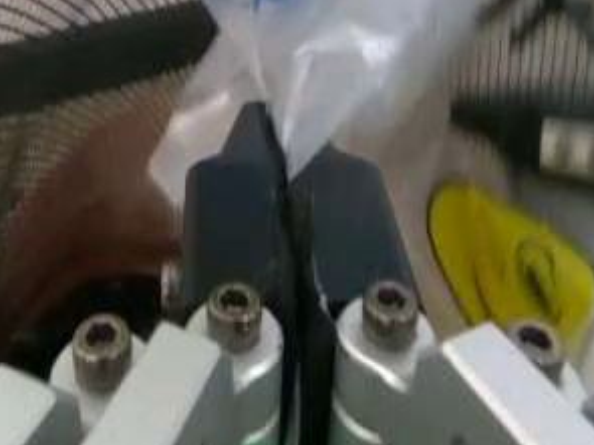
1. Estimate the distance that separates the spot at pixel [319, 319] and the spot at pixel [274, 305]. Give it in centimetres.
0.7
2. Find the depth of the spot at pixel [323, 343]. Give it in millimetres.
102
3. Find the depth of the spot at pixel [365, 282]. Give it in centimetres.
10.5
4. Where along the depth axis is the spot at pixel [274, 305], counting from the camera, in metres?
0.101
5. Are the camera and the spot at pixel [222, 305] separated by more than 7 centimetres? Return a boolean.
True
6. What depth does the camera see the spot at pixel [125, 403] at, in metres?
0.076
